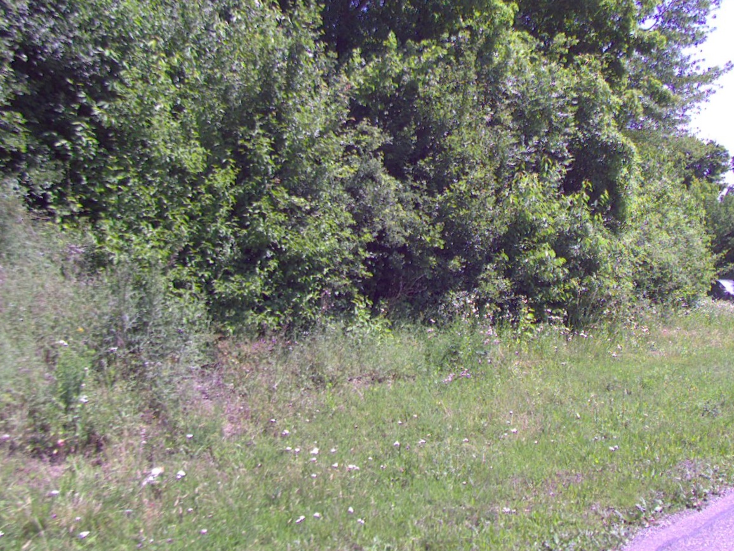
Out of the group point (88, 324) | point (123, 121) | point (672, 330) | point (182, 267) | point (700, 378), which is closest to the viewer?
point (88, 324)

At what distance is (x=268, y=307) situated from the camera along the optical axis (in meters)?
6.77

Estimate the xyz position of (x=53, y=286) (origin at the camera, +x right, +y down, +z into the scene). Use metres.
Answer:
(-2.80, 0.10, 5.67)

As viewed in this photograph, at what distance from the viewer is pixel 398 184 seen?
889cm

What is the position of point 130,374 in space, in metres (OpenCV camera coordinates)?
(-2.08, 0.84, 5.55)

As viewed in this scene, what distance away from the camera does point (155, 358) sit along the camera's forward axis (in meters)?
5.47

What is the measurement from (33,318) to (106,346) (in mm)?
667

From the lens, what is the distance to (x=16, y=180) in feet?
22.6

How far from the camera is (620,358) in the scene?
9.97 m

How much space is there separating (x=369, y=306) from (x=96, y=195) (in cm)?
392

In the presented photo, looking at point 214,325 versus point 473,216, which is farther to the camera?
point 473,216

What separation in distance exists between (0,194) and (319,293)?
3.51 metres

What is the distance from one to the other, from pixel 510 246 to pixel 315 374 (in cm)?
514

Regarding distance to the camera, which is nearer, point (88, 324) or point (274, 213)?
point (88, 324)

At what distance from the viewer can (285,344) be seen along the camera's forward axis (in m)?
7.24

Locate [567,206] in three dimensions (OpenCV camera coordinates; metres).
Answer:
(4.16, -1.37, 13.00)

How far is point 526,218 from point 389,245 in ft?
8.65

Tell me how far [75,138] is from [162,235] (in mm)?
2248

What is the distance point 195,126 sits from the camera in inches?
288

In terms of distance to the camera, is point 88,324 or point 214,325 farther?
point 214,325

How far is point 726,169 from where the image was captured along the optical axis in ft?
258

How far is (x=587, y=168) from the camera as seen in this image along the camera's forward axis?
13.3m

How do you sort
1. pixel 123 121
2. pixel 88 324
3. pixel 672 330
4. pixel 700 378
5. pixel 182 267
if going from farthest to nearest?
pixel 672 330 → pixel 700 378 → pixel 123 121 → pixel 182 267 → pixel 88 324
